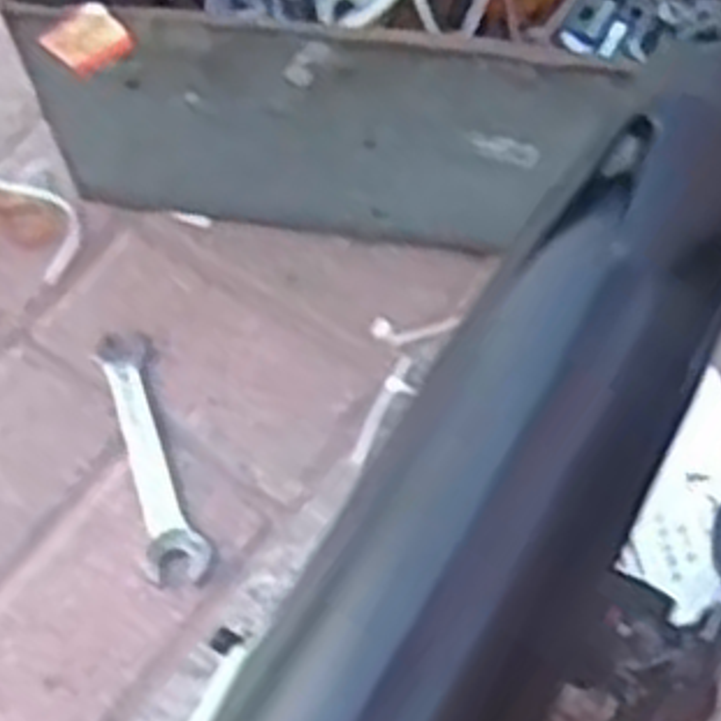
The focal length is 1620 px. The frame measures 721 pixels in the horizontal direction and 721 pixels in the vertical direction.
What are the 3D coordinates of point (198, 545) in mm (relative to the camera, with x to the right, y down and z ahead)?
(-85, 97, 856)

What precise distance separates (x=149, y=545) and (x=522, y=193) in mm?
272

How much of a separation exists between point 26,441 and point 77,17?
0.23 m

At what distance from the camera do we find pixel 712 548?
816 millimetres

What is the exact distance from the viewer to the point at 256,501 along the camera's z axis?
0.87 m

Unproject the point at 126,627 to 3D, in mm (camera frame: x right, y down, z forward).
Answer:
(-119, 135, 835)

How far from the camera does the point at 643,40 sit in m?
0.96

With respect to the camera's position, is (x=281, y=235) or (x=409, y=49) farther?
(x=281, y=235)

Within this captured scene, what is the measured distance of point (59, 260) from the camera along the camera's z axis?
954mm

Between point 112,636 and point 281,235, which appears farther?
point 281,235

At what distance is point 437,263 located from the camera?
953mm

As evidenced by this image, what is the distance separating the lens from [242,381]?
909mm

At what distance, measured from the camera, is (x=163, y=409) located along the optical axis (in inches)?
35.49

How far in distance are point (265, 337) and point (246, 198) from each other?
0.266ft

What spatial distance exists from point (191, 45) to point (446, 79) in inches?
5.28

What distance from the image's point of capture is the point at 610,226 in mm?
418

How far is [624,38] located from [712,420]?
249mm

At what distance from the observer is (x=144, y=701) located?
82.0cm

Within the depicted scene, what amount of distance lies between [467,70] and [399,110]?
5.3 cm

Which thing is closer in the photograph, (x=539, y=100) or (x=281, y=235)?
(x=539, y=100)

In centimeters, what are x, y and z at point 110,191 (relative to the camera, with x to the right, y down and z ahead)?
(-14.8, -10.0, 95.7)
